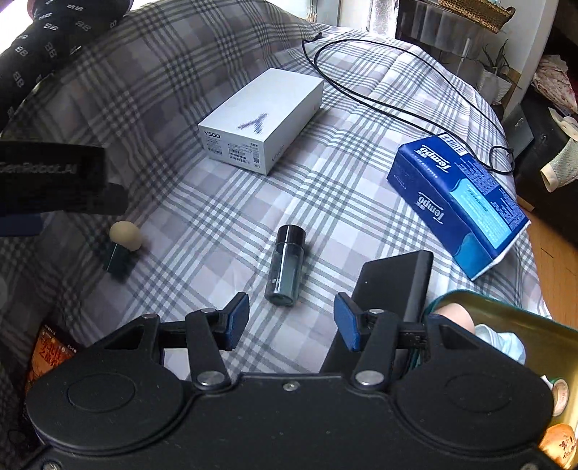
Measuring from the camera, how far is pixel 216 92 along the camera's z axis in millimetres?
331

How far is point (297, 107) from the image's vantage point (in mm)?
307

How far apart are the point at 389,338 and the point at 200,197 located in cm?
26.8

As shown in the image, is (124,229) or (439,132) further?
(439,132)

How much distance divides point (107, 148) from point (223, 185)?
0.466 ft

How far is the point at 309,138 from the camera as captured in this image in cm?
34.8

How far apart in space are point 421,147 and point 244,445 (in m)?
0.300

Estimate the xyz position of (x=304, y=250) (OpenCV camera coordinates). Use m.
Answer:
(0.013, 0.013, 0.258)

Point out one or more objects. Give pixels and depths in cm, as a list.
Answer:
- small bottle (285, 264): 22.7 cm

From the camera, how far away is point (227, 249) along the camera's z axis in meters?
0.260

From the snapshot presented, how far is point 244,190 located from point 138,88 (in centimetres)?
17.7

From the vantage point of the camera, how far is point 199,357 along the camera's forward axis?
0.211 feet

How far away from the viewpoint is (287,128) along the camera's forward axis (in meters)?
0.307

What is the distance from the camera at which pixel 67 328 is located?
19.9cm

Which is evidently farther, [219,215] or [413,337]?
[219,215]

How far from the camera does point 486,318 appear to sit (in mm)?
207

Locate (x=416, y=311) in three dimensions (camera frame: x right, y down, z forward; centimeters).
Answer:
(8.4, 5.1, 16.4)

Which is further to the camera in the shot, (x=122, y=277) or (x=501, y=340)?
(x=122, y=277)
